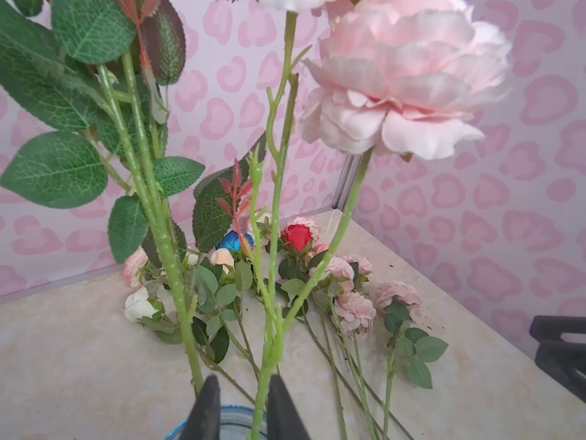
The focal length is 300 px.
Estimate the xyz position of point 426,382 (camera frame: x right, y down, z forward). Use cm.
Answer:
(18.9, 22.3, 47.8)

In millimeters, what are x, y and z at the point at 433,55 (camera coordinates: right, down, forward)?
(43, -49, 104)

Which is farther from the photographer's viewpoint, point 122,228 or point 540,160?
point 540,160

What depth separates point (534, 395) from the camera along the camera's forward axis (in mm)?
536

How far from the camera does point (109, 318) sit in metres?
0.433

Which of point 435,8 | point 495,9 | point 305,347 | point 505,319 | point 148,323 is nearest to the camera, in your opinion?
point 435,8

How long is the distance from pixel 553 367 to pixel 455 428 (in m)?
0.321

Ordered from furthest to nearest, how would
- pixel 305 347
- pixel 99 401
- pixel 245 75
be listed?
1. pixel 245 75
2. pixel 305 347
3. pixel 99 401

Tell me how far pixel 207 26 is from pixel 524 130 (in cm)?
56.4

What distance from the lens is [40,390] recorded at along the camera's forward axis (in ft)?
1.091

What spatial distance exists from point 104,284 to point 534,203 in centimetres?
77.5

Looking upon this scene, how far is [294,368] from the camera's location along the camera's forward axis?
1.499 ft

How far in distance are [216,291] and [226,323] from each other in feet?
0.182

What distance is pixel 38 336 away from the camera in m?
0.381

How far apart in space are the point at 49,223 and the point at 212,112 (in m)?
0.327

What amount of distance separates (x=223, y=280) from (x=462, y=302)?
54.7cm

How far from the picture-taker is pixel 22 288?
444mm

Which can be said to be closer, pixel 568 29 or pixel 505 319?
pixel 568 29

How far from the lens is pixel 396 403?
0.459 m

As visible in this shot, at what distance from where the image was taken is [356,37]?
11.1cm

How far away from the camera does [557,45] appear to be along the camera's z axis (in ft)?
1.787

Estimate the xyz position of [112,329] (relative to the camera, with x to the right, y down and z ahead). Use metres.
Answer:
(-0.282, 0.161, 0.421)
